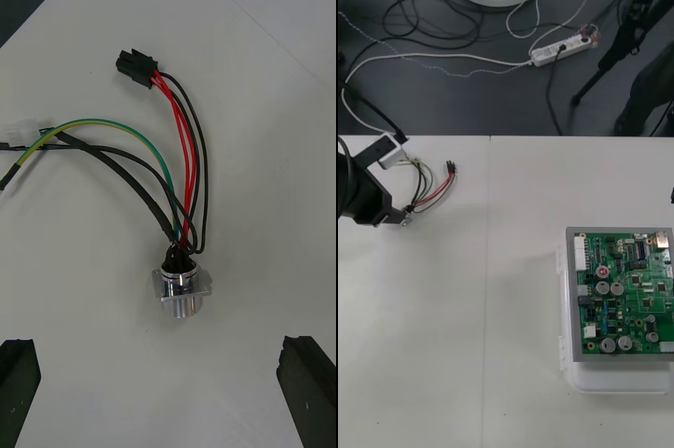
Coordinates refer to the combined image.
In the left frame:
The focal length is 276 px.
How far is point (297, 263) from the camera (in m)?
0.18
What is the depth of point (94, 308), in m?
0.18
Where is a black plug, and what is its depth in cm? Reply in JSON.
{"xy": [136, 67], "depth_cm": 17.2}
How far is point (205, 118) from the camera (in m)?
0.18
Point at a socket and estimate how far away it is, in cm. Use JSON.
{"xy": [184, 292], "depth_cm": 15.9}
